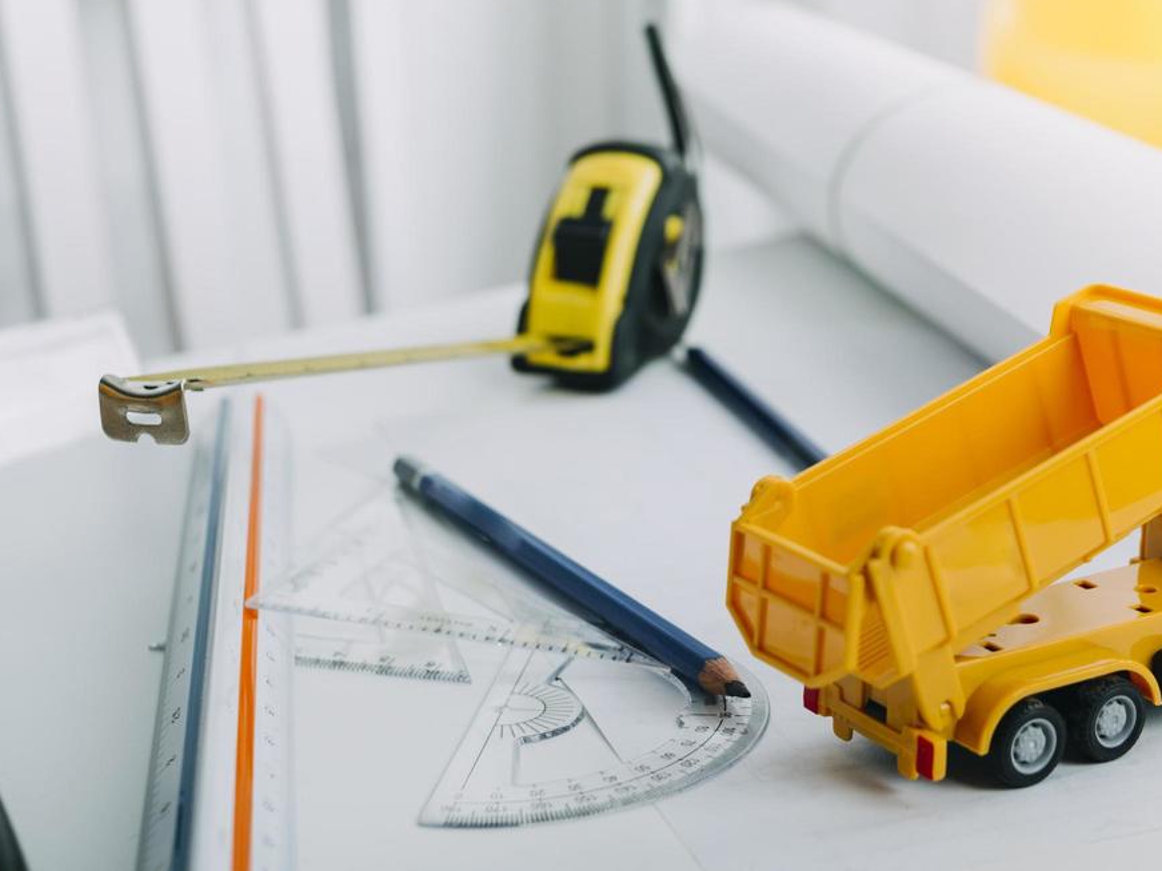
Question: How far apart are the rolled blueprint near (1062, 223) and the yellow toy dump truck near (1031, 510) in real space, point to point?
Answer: 20.8 cm

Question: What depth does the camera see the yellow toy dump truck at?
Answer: 64.8 cm

